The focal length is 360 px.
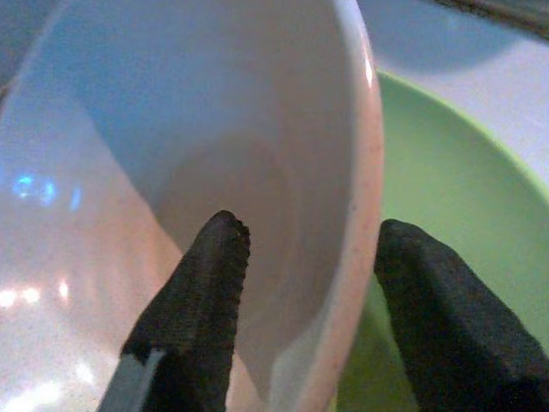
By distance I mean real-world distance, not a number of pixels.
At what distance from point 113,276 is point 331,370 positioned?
0.397 ft

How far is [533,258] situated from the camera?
3.47 inches

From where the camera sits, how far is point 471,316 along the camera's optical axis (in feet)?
0.202

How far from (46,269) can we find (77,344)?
0.111ft

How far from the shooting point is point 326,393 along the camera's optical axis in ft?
0.187

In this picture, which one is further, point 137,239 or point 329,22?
point 137,239

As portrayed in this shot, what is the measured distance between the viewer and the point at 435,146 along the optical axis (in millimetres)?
118

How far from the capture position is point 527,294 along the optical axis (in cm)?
8.6

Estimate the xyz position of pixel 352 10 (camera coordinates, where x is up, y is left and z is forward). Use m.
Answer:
(0.034, -0.014, 0.062)

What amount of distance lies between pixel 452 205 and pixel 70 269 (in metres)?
0.148

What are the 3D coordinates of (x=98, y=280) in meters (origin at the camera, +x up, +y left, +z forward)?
(-0.032, 0.074, 0.149)

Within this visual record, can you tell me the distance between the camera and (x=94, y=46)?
0.135 metres

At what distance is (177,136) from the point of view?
143 millimetres

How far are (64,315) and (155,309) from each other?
0.341 feet

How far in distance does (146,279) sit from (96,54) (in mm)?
92

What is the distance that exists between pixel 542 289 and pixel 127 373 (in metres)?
0.094

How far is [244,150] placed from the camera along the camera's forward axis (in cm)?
12.9

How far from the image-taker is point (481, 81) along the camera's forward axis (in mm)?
124

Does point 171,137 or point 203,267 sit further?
point 171,137

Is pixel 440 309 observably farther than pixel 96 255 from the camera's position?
No

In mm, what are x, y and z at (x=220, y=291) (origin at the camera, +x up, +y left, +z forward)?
(-17, 11, 70)
